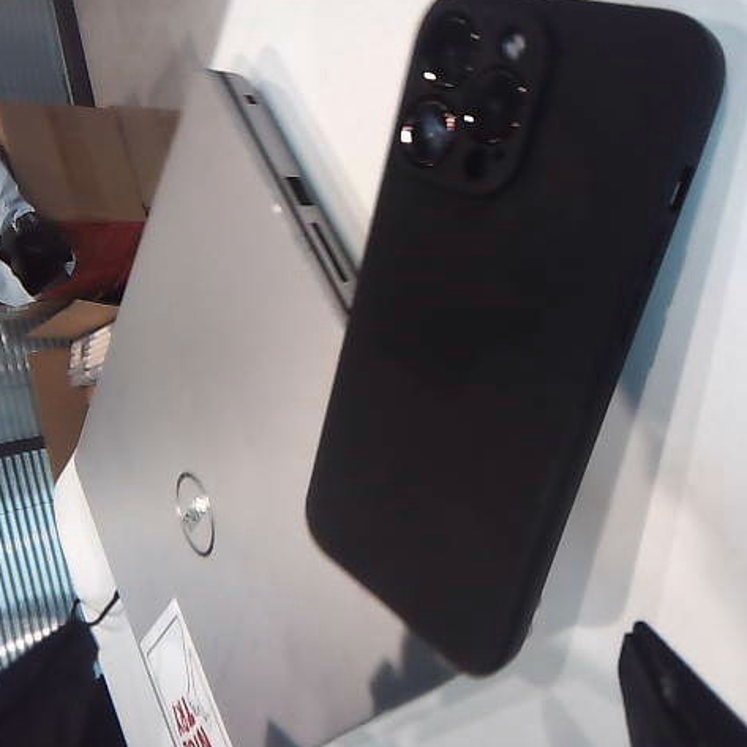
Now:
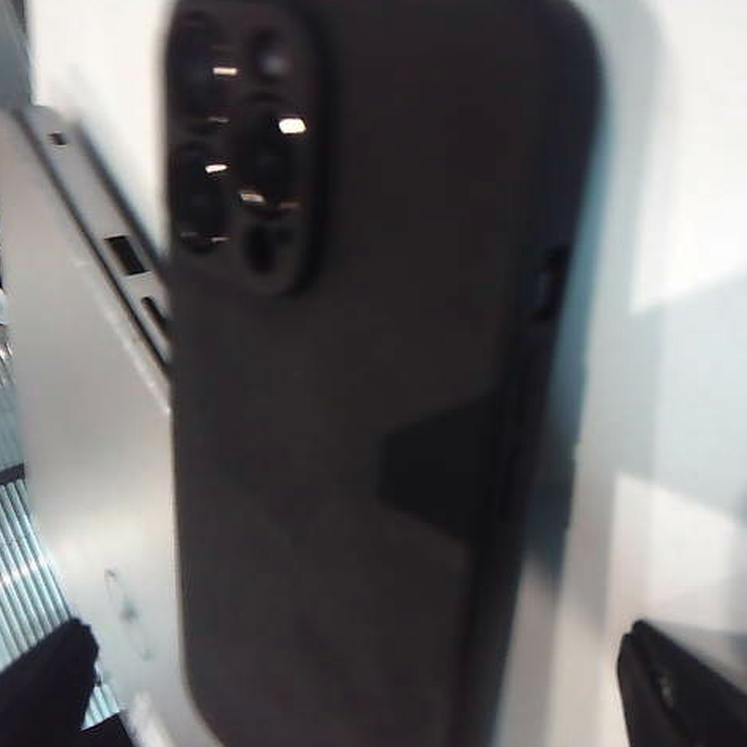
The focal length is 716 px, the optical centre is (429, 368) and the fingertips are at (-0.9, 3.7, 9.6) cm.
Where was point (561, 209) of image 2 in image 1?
[694, 144]
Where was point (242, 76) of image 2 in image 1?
[485, 55]
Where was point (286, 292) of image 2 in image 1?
[492, 193]
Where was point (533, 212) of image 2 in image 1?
[680, 142]
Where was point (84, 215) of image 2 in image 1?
[272, 158]
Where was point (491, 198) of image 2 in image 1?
[655, 134]
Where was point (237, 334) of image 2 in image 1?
[440, 225]
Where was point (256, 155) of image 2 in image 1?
[486, 105]
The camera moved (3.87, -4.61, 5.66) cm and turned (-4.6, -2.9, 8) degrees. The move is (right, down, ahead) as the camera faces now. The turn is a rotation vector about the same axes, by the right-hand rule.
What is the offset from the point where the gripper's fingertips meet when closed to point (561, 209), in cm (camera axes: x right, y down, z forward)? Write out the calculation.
In image 1: (694, 144)
Lens distortion: small
Without the rotation = (694, 144) rotated by (4.6, 2.9, -8) degrees = (705, 34)
Shift in y = 34 - 209 = -175 px
Pixels from centre = 34 - 368 = -334 px
Depth = (focal length · move down - pixels from centre · move ahead) / shift = (716 · (-4.61) - (-334) · 5.66) / (-175) = (-3300.76 - (-1890.44)) / (-175) = -1410.32 / (-175) = 8.1 cm
Right of the camera = (x - centre x) · depth / focal length = (561 - 429) · 8.1 / 716 = 1.5 cm
Down from the camera = (y - centre y) · depth / focal length = (209 - 368) · 8.1 / 716 = -1.8 cm
From the fingertips = (right, down, depth) - fingertips = (1.5, -1.8, 8.1) - (-0.9, 3.7, 9.6) = (2.4, -5.5, -1.5) cm
Would the fingertips close on that exact spot? no
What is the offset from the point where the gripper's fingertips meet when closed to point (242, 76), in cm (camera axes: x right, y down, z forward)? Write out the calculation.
In image 1: (485, 55)
Lens distortion: small
Without the rotation = (485, 55) rotated by (4.6, 2.9, -8) degrees = (474, -25)
Shift in x = 474 - 242 = 232 px
Pixels from centre = 474 - 429 = 45 px
Depth = (focal length · move right - pixels from centre · move ahead) / shift = (716 · 3.87 - 45 · 5.66) / 232 = (2770.92 - 254.7) / 232 = 2516.22 / 232 = 10.8 cm
Right of the camera = (x - centre x) · depth / focal length = (242 - 429) · 10.8 / 716 = -2.8 cm
Down from the camera = (y - centre y) · depth / focal length = (76 - 368) · 10.8 / 716 = -4.4 cm
From the fingertips = (right, down, depth) - fingertips = (-2.8, -4.4, 10.8) - (-0.9, 3.7, 9.6) = (-1.9, -8.1, 1.2) cm
Would the fingertips close on that exact spot? no
